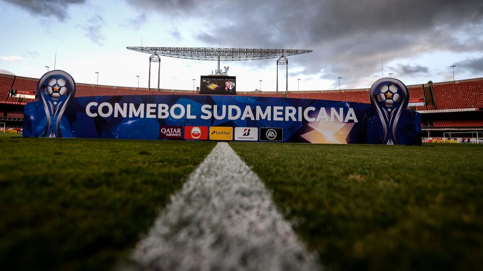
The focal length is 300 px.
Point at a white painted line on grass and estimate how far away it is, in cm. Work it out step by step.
Pixel: (221, 247)
Edges: (135, 250), (303, 244)
Span in pixels = sqrt((303 - 135)^2 + (250 - 244)^2) = 168 px
Physical span ≈ 12.5 cm
Depth = focal length * physical span / span in pixels = 300 * 12.5 / 168 = 22.3 cm
